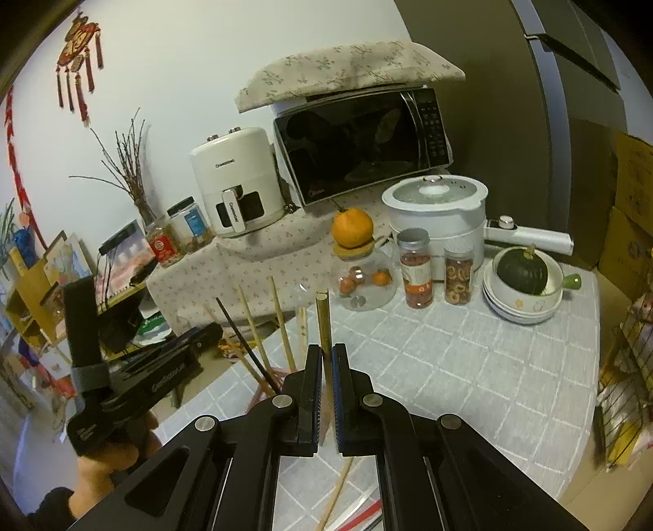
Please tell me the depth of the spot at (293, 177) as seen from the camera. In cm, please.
57.4 centimetres
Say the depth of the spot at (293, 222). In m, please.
0.678 metres
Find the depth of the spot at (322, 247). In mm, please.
731 millimetres
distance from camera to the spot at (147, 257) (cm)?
75.6 centimetres
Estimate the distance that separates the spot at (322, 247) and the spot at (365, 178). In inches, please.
9.3 inches
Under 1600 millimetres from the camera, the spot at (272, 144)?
yes
